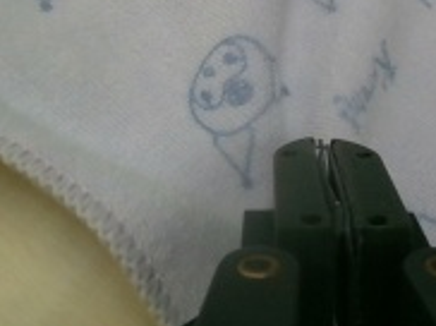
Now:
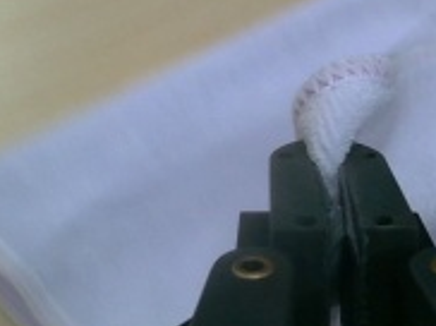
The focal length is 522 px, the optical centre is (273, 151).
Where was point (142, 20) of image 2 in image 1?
out of view
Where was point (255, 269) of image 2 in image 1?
on the gripper
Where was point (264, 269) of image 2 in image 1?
on the gripper
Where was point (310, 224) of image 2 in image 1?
on the gripper
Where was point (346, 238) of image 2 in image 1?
on the gripper
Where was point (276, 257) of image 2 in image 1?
on the gripper
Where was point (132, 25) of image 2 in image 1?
out of view
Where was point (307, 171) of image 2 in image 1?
on the gripper
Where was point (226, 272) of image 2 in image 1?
on the gripper
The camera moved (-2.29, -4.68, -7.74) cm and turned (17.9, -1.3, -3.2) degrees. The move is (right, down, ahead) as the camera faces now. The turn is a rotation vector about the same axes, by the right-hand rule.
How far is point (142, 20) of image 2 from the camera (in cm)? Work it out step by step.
Match in image 1: out of view, so can't triangulate
Estimated depth: about 29.9 cm
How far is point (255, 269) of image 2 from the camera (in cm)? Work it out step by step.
Match in image 1: it moves with the camera, so can't triangulate
Estimated depth: about 7.3 cm
